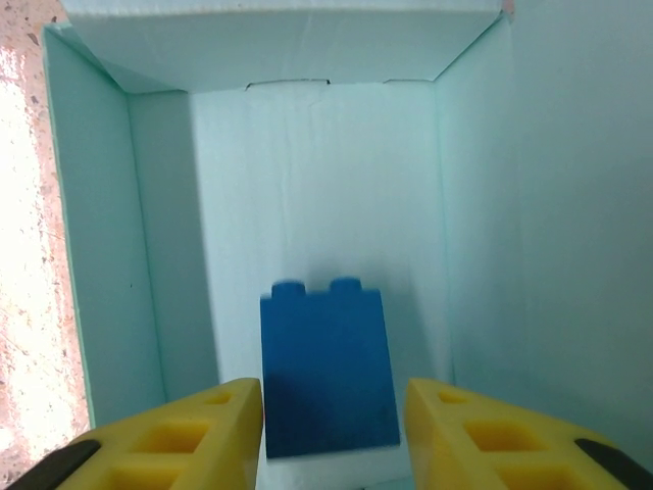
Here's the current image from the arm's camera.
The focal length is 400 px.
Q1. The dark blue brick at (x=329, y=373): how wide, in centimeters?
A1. Something like 3.2 cm.

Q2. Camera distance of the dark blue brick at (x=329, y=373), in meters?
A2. The dark blue brick at (x=329, y=373) sits about 0.099 m away.

